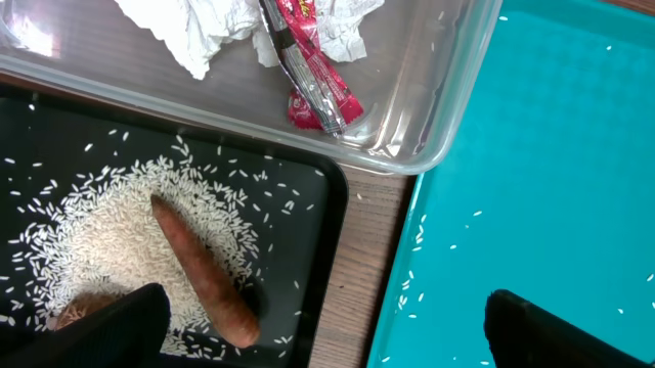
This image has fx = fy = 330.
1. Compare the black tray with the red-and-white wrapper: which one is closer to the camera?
The red-and-white wrapper.
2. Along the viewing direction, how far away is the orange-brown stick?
229 mm.
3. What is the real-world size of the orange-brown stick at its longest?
125 mm.
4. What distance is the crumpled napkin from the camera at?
199 mm.
